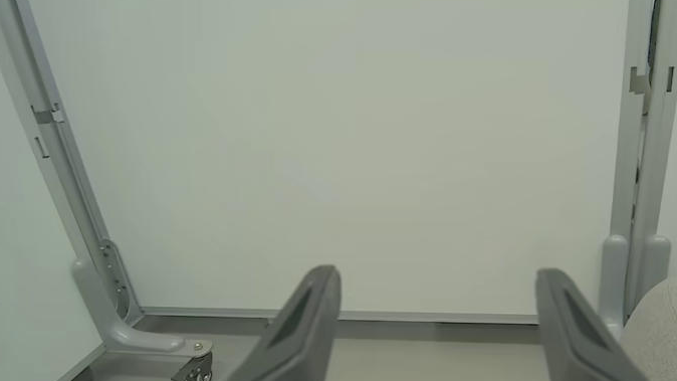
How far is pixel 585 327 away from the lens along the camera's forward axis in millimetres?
84

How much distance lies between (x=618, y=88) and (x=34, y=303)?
0.96 meters

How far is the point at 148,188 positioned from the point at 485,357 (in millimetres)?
699

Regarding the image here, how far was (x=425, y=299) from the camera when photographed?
2.887 ft

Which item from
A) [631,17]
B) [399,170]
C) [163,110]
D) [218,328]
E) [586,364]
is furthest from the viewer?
[218,328]

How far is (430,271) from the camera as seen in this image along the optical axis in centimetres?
86.0

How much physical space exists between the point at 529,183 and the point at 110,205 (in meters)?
0.78

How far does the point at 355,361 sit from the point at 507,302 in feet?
1.01

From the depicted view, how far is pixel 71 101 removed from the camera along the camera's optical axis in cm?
96.1

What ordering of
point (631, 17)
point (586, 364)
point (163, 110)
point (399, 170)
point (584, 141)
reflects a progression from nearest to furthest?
point (586, 364)
point (631, 17)
point (584, 141)
point (399, 170)
point (163, 110)

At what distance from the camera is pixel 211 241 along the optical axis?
980mm

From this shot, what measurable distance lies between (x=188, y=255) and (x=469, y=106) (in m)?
0.61

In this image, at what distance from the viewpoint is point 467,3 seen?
0.71 meters

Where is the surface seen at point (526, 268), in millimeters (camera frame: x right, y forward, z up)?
(321, 799, -134)

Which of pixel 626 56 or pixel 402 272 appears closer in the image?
pixel 626 56

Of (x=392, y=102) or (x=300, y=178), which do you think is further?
(x=300, y=178)

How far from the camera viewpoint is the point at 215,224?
96.5cm

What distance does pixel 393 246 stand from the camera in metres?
0.87

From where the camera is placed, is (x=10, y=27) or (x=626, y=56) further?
(x=10, y=27)

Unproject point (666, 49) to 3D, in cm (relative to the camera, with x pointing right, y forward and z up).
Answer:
(45.5, 64.2, 20.0)

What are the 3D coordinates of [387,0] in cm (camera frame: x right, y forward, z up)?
(7.3, 74.5, 27.6)

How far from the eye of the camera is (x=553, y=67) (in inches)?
27.48

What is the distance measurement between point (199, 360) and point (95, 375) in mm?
268
